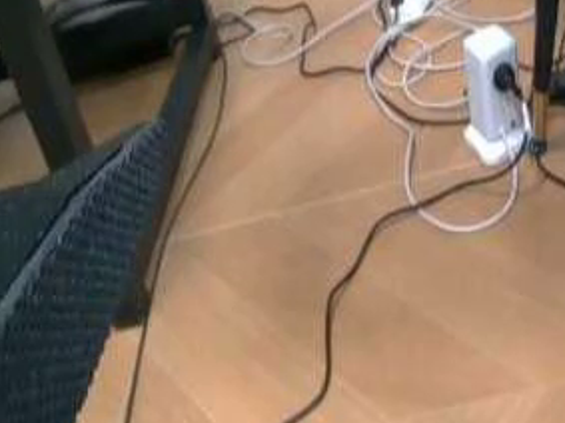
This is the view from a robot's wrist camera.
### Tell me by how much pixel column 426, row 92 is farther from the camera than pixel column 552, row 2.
Pixel column 426, row 92 sits 0.4 meters further back.

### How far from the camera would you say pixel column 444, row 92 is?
The camera is 1.3 meters from pixel column 444, row 92.

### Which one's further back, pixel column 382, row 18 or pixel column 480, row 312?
Pixel column 382, row 18 is the more distant one.

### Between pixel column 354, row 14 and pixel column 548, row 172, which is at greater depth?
It would be pixel column 354, row 14.

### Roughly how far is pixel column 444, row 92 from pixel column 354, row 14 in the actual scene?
0.4 meters

